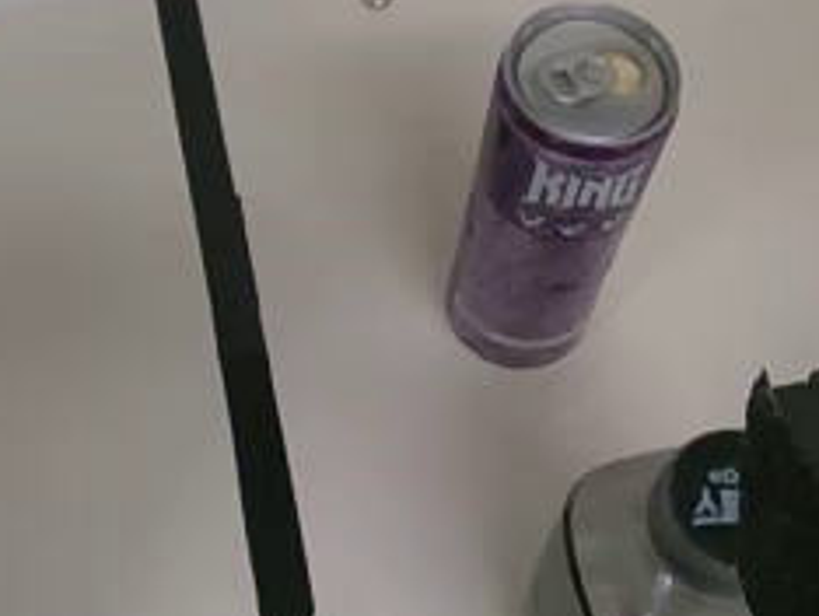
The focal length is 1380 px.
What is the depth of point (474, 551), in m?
0.504
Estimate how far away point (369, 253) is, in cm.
55.8
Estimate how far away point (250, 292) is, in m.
0.547
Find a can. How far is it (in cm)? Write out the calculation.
Location: (565, 187)
Opposite edges: (476, 168), (636, 205)
Size in pixels = √((636 − 476)² + (205 − 168)²) = 164 px
Physical size ≈ 5.3 cm
Depth = focal length × physical size / size in pixels = 1380 × 5.3 / 164 = 44.6 cm
